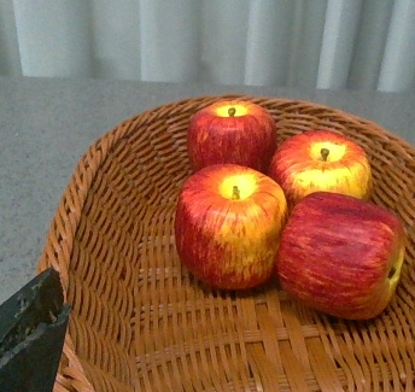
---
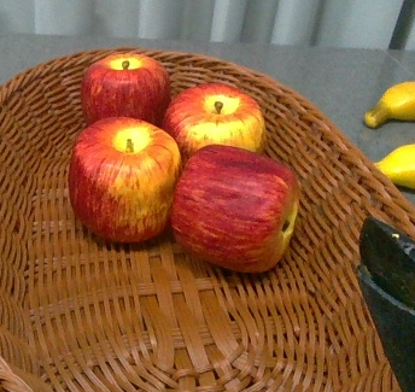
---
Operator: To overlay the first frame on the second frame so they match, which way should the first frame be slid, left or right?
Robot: left
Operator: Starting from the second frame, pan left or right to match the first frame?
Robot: left
